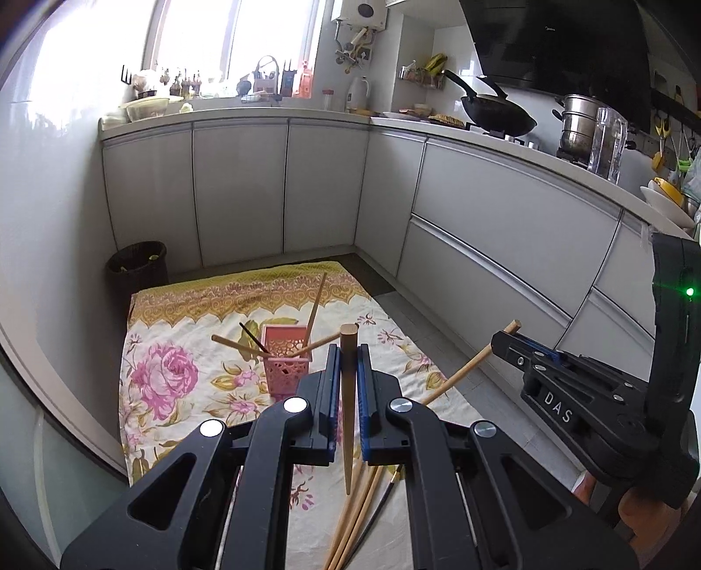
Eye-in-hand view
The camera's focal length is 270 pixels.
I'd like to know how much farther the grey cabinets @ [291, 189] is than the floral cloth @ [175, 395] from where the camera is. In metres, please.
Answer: 0.754
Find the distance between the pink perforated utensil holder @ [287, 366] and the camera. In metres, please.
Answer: 0.383
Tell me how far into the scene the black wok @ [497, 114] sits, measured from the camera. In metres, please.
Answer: 0.738
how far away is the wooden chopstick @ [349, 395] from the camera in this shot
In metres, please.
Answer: 0.132
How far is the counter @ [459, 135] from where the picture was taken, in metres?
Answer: 0.718
